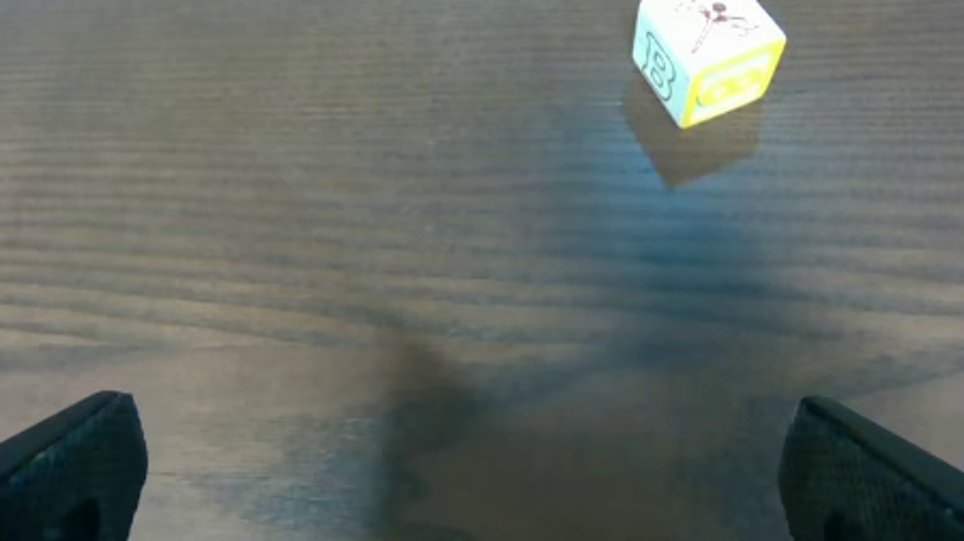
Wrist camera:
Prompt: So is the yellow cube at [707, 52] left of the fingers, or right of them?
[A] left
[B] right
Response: B

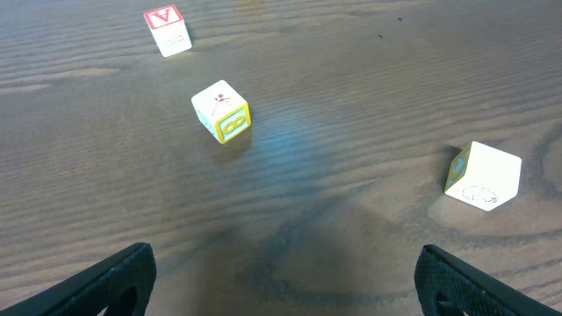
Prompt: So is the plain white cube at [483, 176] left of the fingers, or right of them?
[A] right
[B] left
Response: A

